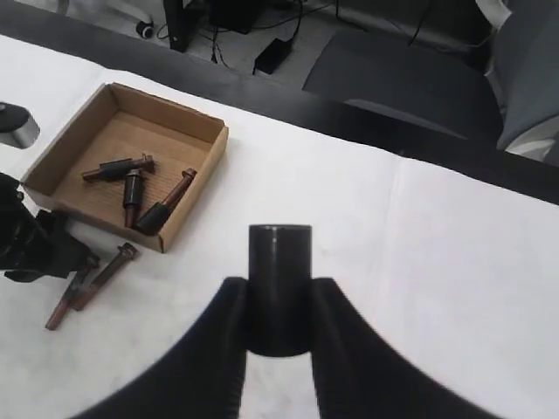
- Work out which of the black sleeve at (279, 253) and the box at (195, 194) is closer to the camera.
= black sleeve
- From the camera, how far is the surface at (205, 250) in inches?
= 17.4
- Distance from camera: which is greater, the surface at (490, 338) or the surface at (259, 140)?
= surface at (259, 140)
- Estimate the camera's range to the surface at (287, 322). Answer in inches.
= 4.4
